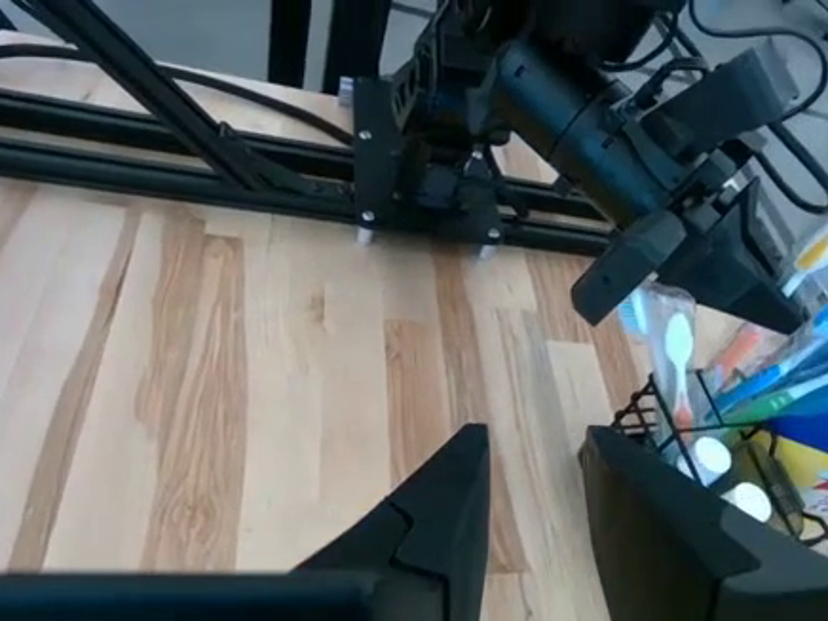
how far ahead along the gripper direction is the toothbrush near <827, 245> 19.3 cm
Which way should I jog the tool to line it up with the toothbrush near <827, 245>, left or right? Right
